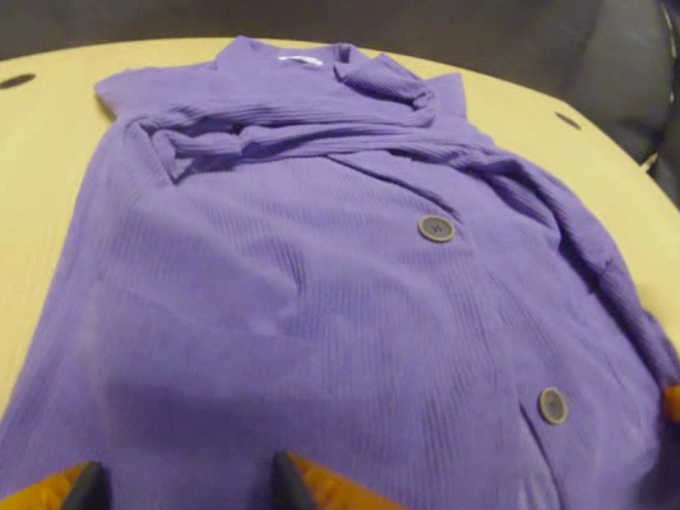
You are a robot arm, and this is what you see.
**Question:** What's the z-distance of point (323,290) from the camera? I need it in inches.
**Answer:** It's roughly 8.2 in from the lens.

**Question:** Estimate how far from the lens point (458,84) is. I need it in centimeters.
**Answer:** Around 44.8 cm.

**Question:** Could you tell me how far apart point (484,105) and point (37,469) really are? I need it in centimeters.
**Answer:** The distance is about 64.7 cm.

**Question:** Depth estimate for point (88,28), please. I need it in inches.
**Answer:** I'd estimate 18.8 in.

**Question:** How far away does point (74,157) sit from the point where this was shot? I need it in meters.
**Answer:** Roughly 0.264 m from the viewpoint.

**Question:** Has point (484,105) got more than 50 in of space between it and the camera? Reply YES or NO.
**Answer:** NO

